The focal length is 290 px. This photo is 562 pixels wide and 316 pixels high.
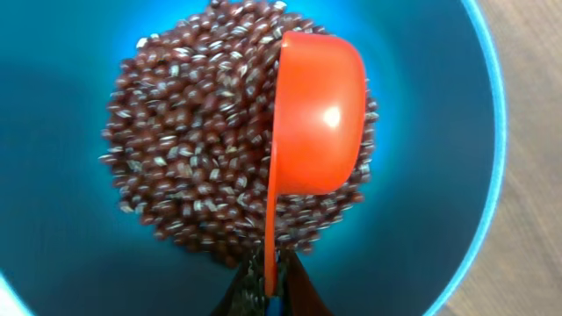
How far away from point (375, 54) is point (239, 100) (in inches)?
2.64

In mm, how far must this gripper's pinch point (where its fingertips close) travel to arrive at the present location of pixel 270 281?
25

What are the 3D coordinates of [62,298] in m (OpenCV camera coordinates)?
(-0.067, 0.044, 0.087)

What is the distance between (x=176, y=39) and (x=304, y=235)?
0.111 meters

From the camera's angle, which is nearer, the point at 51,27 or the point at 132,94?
the point at 51,27

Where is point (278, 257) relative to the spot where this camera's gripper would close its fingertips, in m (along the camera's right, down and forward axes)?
(0.000, -0.004, -0.008)

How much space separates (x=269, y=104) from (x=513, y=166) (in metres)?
0.213

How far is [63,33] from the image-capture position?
9.7cm

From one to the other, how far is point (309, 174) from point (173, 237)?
0.247 ft

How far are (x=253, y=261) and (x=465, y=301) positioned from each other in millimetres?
222

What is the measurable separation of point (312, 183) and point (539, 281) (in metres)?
0.252

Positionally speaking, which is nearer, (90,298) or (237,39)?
(90,298)

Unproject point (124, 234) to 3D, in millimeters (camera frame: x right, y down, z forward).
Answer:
(-66, 33, 120)

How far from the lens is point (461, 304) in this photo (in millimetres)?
218

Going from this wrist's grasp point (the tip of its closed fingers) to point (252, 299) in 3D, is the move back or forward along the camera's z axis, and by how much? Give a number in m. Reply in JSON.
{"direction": "back", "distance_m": 0.035}

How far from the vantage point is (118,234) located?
0.389 ft

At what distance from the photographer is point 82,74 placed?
10.9 cm

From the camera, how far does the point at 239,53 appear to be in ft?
0.422

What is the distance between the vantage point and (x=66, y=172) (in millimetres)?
106

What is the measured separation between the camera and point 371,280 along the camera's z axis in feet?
0.389

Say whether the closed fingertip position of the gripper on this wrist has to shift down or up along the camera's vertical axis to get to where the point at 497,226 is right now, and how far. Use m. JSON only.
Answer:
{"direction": "down", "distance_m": 0.019}

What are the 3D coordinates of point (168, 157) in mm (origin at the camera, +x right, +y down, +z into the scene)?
(-48, 0, 124)

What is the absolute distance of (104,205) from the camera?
11.9 cm

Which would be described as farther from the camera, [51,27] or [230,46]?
[230,46]

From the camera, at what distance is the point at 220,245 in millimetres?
137
